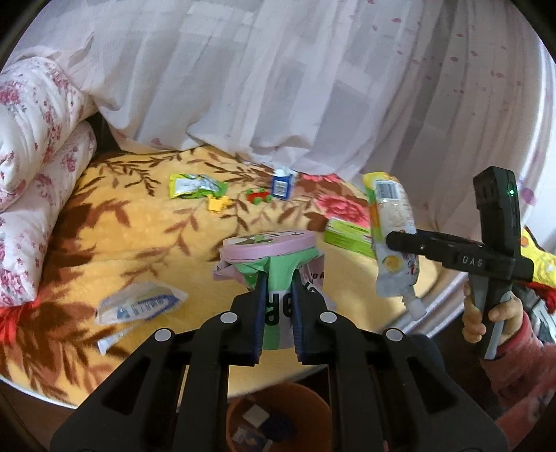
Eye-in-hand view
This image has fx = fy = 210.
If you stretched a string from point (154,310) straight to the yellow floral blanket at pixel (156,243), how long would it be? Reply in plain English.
roughly 152 mm
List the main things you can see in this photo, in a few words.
Gripper, floral bedding, pillows, curtain, wrappers, a hand
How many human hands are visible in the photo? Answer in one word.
One
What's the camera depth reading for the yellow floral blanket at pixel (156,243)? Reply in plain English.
About 308 mm.
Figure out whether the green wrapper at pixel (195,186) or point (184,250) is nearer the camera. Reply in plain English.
Point (184,250).
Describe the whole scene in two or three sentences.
A black gripper reaches over a bed covered with yellow and brown floral bedding, where several small packets and wrappers are scattered. Floral pillows are on the left and a pale curtain hangs behind the bed. On the right, a person's hand holds a black device beside a patterned packet.
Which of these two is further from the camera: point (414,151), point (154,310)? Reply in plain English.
Point (414,151), it's more distant.
